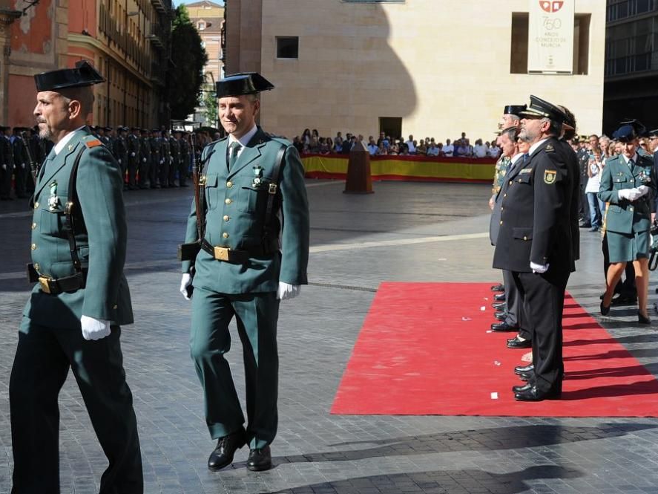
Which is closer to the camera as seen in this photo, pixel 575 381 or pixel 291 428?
pixel 291 428

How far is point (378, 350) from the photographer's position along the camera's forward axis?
9081mm

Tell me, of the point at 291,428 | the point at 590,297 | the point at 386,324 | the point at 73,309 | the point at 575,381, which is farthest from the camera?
the point at 590,297

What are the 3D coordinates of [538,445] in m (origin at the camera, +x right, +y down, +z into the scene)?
(1.16, 1.10, 6.24)

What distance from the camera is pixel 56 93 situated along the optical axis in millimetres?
4638

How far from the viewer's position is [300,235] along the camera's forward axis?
18.5ft

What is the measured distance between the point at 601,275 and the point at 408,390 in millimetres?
7497

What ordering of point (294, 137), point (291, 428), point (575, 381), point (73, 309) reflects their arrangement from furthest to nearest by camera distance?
point (294, 137), point (575, 381), point (291, 428), point (73, 309)

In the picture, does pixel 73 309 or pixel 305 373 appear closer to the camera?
pixel 73 309

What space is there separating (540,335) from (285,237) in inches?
98.2

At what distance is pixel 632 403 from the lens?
7372 millimetres

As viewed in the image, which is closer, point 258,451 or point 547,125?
point 258,451

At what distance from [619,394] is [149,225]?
46.1 feet

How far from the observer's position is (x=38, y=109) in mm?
4723

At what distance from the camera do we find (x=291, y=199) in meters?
5.64

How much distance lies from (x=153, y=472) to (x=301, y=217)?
1.47 meters

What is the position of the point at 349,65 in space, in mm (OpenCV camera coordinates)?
(946, -8583, 53069)

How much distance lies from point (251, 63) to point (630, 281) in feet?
149

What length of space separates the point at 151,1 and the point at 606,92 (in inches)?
1252

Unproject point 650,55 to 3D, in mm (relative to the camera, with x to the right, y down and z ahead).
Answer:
(18310, -10885, 64022)

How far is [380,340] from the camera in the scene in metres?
9.55

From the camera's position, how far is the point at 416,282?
1344 cm

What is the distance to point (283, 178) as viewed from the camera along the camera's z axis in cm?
564
